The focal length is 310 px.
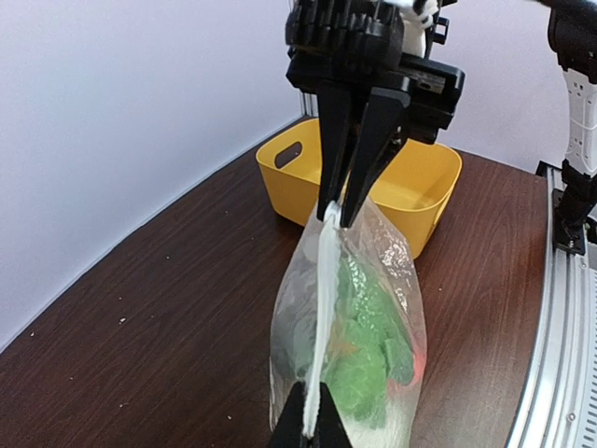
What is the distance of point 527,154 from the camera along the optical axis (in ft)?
2.10

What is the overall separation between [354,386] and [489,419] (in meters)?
0.28

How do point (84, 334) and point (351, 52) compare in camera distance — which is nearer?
point (351, 52)

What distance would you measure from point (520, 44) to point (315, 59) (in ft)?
2.19

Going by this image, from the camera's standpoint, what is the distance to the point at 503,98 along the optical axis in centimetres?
60.2

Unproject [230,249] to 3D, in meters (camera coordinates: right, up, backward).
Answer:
(-0.125, -0.027, -0.511)

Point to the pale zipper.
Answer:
(324, 299)

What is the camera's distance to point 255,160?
732mm

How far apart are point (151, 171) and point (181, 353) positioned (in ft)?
1.31

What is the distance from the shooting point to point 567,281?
1.249 ft

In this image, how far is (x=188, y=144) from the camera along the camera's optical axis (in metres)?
0.66

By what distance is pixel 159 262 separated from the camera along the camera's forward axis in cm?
50.4

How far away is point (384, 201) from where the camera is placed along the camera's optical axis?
564mm

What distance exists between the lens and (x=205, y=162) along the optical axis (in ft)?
2.33

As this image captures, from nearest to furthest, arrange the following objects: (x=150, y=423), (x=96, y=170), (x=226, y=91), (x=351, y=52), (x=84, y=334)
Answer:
(x=351, y=52)
(x=150, y=423)
(x=84, y=334)
(x=96, y=170)
(x=226, y=91)

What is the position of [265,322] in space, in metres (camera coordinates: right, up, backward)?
(-0.054, -0.118, -0.404)

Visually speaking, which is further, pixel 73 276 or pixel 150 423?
pixel 73 276

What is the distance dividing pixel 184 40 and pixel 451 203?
0.64 meters
